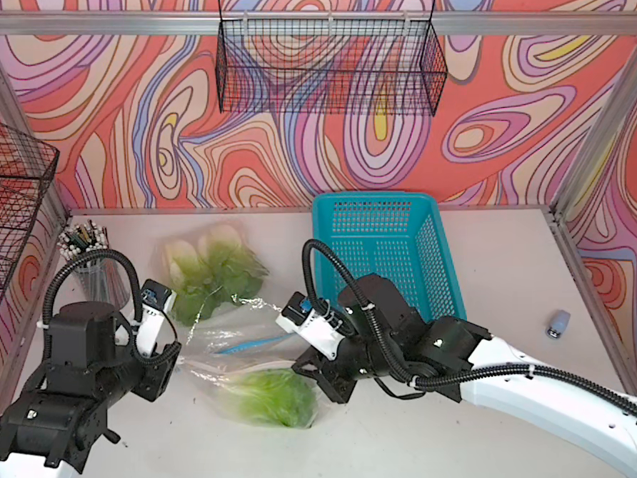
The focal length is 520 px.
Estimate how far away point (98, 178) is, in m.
1.193
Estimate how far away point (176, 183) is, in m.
1.207
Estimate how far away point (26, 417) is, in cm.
49.2
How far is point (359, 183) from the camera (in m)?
1.218
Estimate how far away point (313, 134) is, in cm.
112.1
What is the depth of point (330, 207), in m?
1.133
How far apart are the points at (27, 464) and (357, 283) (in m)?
0.389
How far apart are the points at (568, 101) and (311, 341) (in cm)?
78.2
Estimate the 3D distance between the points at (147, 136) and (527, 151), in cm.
82.9
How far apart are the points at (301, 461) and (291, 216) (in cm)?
58.7
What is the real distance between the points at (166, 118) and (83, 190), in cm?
29.4
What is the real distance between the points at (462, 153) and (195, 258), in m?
0.626
